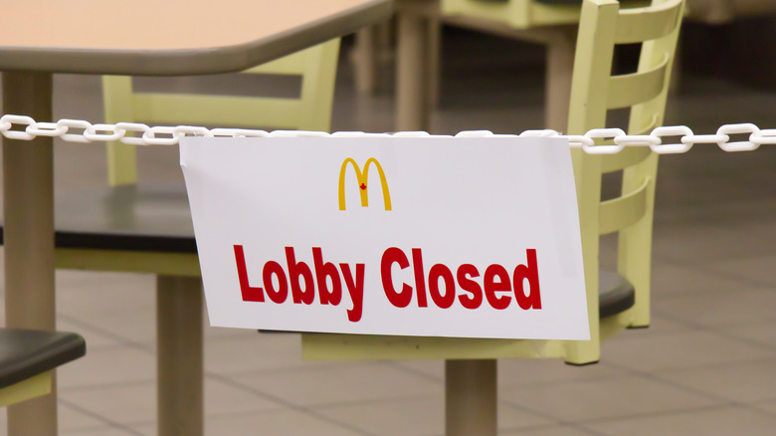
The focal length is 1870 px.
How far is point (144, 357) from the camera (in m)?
3.710
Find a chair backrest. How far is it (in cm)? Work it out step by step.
Position in the image: (226, 107)
Edge pixels: (108, 122), (333, 83)
Apparent size = √((333 − 108)² + (122 − 83)²) = 228 px
True size ≈ 37.2 cm
Distance = focal length × true size ÷ apparent size = 1870 × 37.2 ÷ 228 = 305.1 cm
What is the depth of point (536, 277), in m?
2.047
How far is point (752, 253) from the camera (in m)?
4.539
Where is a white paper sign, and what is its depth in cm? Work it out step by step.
Position in the image: (390, 236)
Edge pixels: (193, 218), (581, 251)
Apparent size = √((581 − 193)² + (251 − 218)²) = 389 px
True size ≈ 42.9 cm
Distance = focal length × true size ÷ apparent size = 1870 × 42.9 ÷ 389 = 206.2 cm
